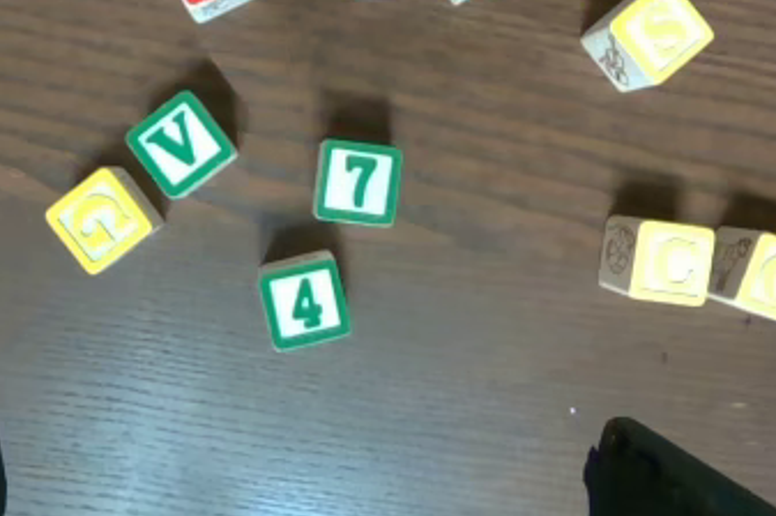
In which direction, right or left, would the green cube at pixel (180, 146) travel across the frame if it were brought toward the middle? right
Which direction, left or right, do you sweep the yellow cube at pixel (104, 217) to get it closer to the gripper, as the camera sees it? right
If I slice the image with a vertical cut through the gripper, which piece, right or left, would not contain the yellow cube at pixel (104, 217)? right
